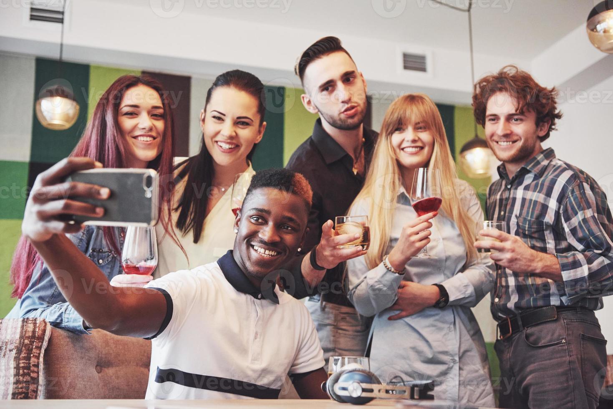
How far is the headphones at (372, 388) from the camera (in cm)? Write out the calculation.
Opposite edges: (326, 380), (433, 398)
True size ≈ 25.8 cm
Size in the image = √((433 - 326)² + (398 - 380)²) = 109 px
Focal length ≈ 560 px
Depth = focal length · true size / size in the image = 560 · 25.8 / 109 = 132.6 cm
